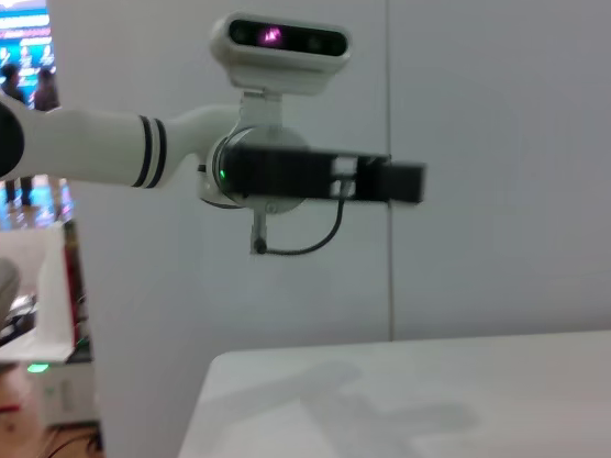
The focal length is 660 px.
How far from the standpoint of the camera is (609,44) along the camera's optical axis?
0.743m

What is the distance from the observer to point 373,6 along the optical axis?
0.747 metres

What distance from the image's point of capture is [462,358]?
29.36 inches

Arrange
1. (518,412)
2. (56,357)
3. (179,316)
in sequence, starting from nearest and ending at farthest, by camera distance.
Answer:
(518,412)
(179,316)
(56,357)

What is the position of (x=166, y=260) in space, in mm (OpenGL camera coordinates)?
(-171, -39, -817)

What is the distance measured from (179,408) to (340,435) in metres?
0.328

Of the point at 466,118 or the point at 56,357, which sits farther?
the point at 56,357

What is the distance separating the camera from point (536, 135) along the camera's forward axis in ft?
2.512

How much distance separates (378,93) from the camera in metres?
0.765

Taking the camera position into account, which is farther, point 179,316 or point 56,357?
point 56,357

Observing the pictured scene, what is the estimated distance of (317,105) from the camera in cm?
77.2

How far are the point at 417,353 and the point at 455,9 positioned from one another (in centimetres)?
38.9

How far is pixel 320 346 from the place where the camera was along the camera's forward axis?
2.575ft

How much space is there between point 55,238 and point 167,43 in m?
1.543

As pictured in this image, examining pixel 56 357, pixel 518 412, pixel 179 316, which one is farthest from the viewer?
pixel 56 357

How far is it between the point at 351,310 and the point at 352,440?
0.245m

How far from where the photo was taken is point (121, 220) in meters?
0.810

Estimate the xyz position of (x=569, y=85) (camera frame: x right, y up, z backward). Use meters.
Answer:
(0.296, 0.161, -0.753)

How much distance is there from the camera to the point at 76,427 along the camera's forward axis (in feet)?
6.780

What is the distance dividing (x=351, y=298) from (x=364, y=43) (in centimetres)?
30.0

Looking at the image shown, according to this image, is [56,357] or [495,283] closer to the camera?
[495,283]

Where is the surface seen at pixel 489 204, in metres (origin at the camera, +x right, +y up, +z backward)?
(0.216, 0.028, -0.782)

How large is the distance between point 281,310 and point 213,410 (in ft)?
0.647
